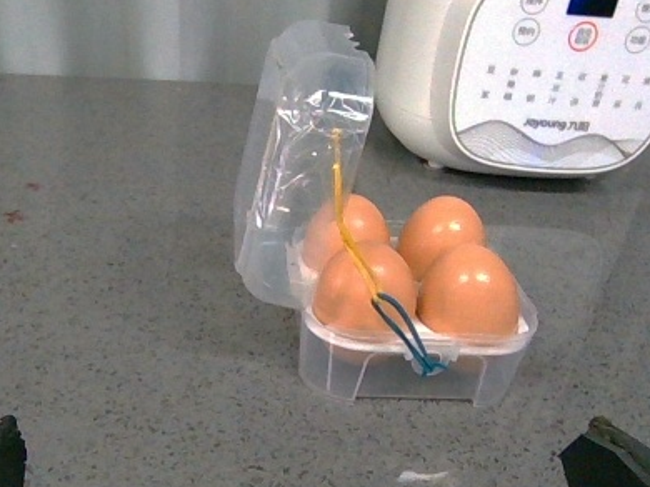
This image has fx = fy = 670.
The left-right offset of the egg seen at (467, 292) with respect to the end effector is 8cm to the right.
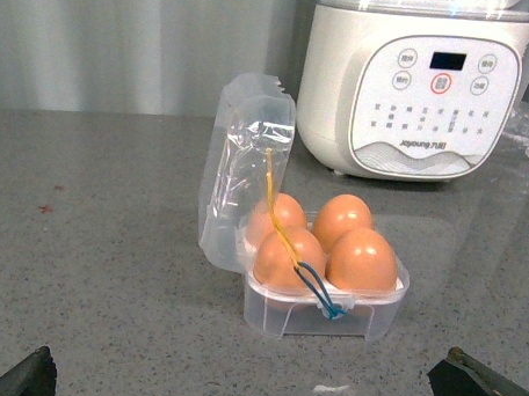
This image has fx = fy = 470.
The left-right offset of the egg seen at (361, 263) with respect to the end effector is 8cm to the right.
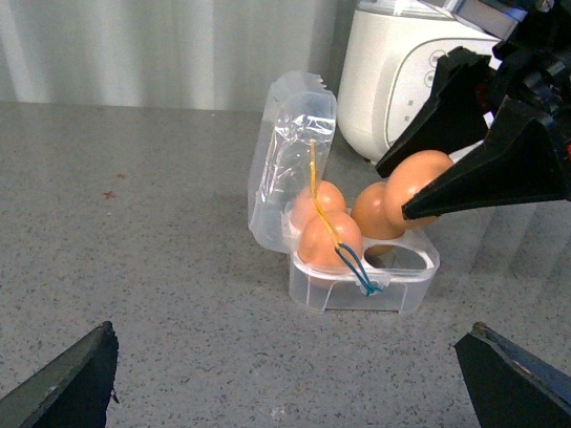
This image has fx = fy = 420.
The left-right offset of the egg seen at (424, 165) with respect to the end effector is 10cm to the right.
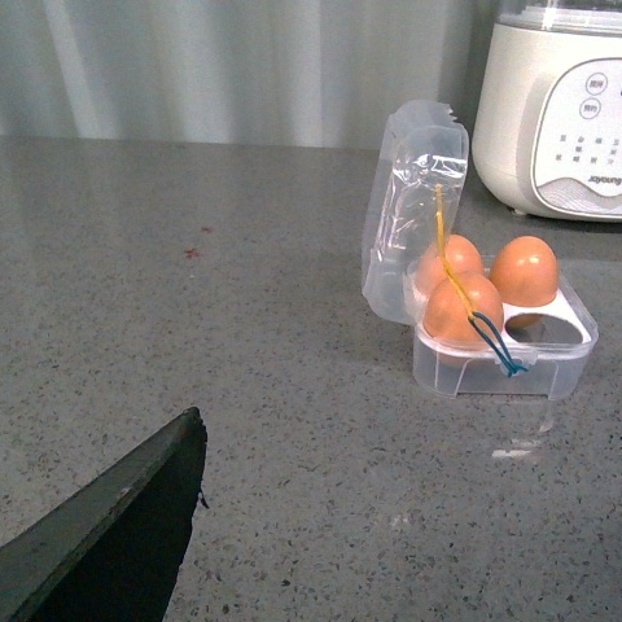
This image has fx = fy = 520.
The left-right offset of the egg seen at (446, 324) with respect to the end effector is 3cm to the right.
